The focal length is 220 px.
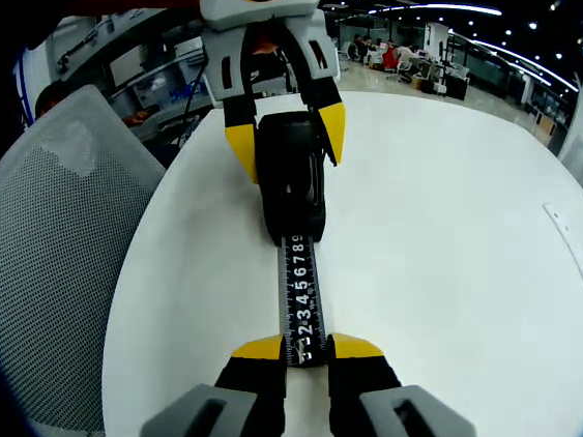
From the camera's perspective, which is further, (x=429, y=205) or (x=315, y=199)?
(x=429, y=205)

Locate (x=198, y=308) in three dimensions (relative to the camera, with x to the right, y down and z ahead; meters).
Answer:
(-0.070, 0.065, 0.142)

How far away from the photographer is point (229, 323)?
13.2 cm

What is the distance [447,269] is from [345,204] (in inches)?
4.30

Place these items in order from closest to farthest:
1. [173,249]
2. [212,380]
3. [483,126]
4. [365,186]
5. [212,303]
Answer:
[212,380]
[212,303]
[173,249]
[365,186]
[483,126]

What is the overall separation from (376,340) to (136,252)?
233 mm

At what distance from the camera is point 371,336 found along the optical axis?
0.381ft

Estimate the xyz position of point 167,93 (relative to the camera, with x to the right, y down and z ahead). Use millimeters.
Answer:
(-672, -672, 889)

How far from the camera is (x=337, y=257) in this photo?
160 mm

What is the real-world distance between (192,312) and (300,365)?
8.9 cm

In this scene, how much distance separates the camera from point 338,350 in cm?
8.2

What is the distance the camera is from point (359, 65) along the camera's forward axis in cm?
434.0

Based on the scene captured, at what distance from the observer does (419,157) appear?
24.8cm

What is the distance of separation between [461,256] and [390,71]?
203.85 inches

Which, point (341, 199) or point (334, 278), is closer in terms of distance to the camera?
point (334, 278)

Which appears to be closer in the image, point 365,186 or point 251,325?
point 251,325

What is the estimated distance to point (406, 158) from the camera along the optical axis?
24.6 centimetres

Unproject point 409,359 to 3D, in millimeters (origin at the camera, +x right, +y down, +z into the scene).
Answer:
(72, 88, 100)

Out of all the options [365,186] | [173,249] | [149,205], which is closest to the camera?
[173,249]

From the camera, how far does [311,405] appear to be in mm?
91

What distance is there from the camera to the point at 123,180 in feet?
0.730

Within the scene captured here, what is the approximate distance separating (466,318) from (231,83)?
0.241 m

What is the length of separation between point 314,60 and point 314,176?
0.089 meters
